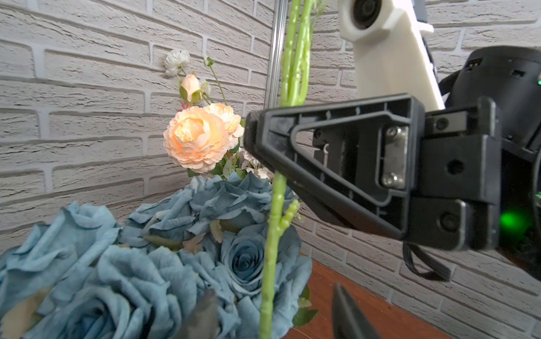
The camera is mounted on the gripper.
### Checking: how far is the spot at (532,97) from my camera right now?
Approx. 139 millimeters

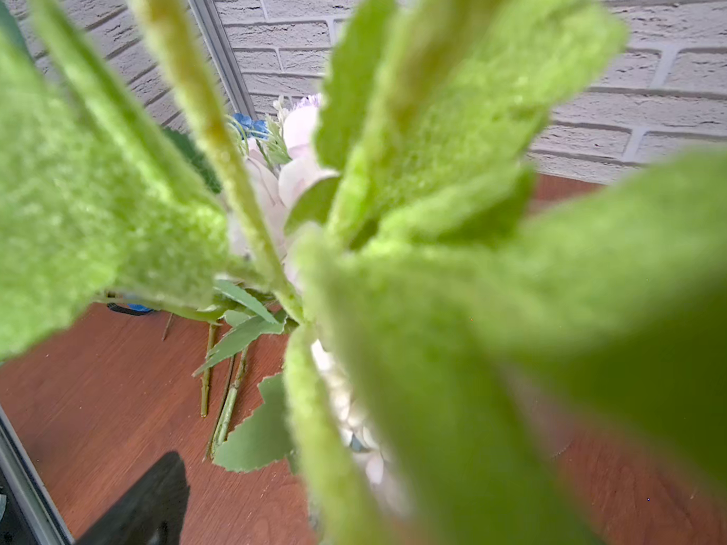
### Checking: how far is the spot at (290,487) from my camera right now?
Approx. 360 millimeters

